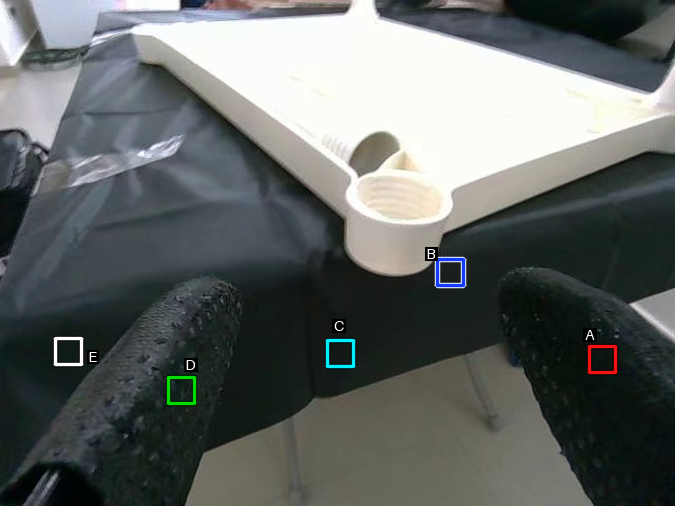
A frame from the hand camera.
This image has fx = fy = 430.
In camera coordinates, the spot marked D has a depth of 7 centimetres.
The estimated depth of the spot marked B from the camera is 29 centimetres.
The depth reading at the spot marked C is 29 centimetres.
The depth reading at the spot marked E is 22 centimetres.
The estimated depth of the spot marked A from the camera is 7 centimetres.
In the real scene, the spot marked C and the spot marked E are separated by 16 centimetres, point to point.
